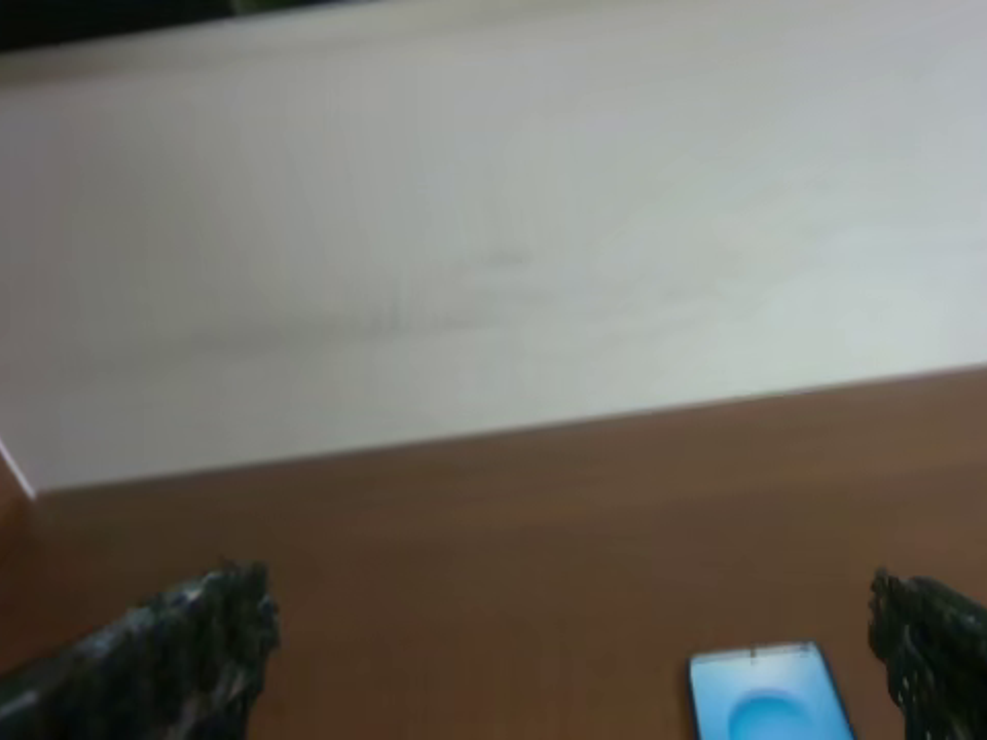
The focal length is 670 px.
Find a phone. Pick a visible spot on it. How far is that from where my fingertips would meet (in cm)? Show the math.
Where the fingertips would meet: pixel (581, 607), depth ≈ 9.5 cm
Phone: pixel (761, 687), depth ≈ 35.8 cm
Forward = object depth − fingertip depth = 35.8 − 9.5 = 26.3 cm
Right of the fingertips ≈ 9.5 cm
Down from the fingertips ≈ 13.7 cm
Distance = √(forward² + right² + down²) = √(26.3² + 9.5² + 13.7²) = 31.1 cm
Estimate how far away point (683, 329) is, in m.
0.623
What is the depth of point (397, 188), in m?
0.558
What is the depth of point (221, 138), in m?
0.538
